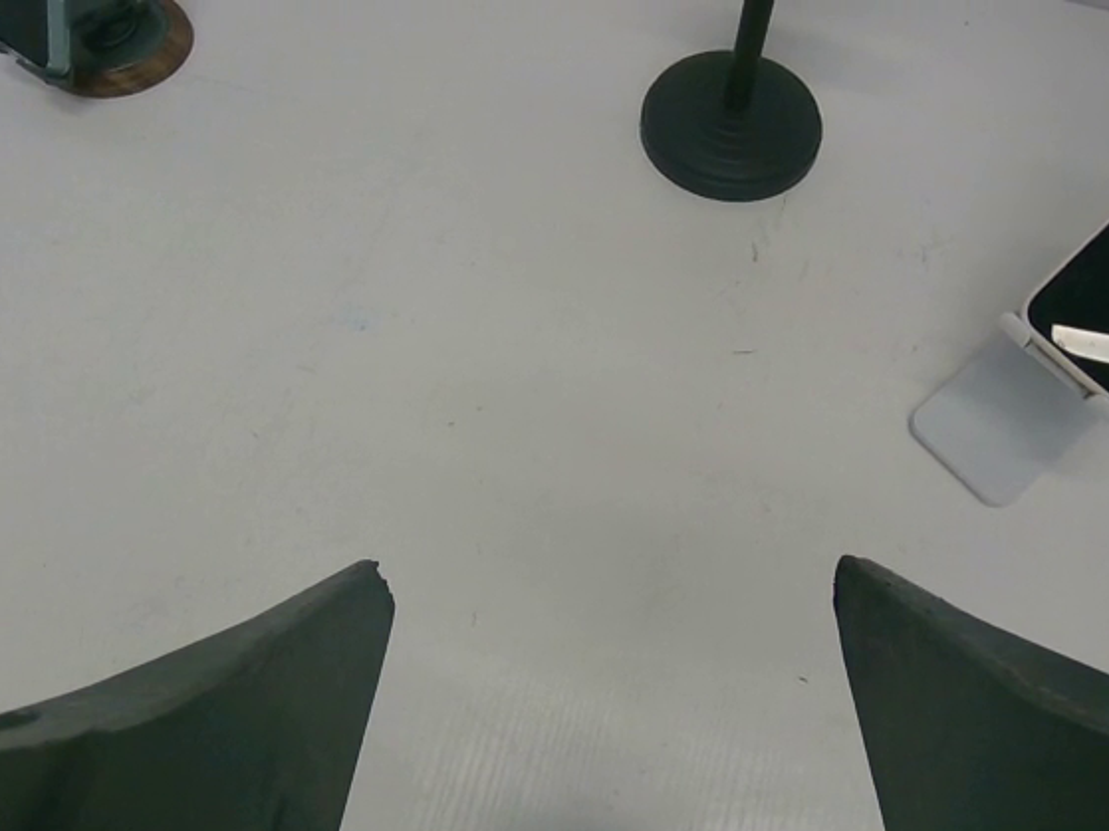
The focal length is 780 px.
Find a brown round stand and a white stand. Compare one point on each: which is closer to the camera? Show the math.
Brown round stand: pixel (133, 78), depth: about 47.5 cm
White stand: pixel (1002, 421), depth: about 40.5 cm
Compare the depths: 40.5 < 47.5
Answer: white stand
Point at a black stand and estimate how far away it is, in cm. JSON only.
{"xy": [733, 129], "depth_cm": 46.1}
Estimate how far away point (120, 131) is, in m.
0.465
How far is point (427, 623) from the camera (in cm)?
35.8
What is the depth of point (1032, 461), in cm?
39.7
